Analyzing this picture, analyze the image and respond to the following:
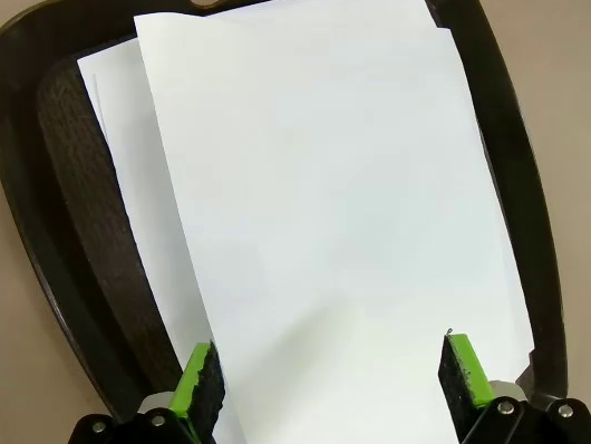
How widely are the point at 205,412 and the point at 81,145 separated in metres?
0.12

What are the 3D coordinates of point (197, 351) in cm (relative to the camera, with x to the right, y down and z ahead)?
(-3.4, 4.4, 13.1)

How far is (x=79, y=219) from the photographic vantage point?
0.15 meters

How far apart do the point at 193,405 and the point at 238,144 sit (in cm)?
11.9

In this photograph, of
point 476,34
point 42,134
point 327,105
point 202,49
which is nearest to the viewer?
point 42,134

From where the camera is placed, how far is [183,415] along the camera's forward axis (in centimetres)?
9.6

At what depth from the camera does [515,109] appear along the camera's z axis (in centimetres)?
23.5

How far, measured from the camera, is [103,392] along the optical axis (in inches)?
5.44

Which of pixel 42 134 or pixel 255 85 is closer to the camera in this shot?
pixel 42 134

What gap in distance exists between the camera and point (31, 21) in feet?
0.42

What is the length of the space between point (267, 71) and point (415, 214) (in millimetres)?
115

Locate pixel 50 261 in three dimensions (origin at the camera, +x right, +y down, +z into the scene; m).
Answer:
(-0.097, 0.015, 0.139)

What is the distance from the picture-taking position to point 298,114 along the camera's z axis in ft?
0.65

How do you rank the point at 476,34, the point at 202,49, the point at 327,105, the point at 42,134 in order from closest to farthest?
the point at 42,134 < the point at 202,49 < the point at 327,105 < the point at 476,34

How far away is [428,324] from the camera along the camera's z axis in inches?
9.11

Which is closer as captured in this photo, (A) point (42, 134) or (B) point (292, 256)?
(A) point (42, 134)

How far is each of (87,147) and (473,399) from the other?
17.2cm

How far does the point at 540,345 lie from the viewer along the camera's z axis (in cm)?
27.6

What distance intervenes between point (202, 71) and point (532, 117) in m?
0.26

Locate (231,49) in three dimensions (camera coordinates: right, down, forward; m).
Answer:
(-0.032, -0.083, 0.182)

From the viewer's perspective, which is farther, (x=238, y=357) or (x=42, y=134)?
(x=238, y=357)

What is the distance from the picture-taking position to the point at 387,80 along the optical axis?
219 mm

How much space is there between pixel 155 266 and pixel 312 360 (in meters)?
0.09
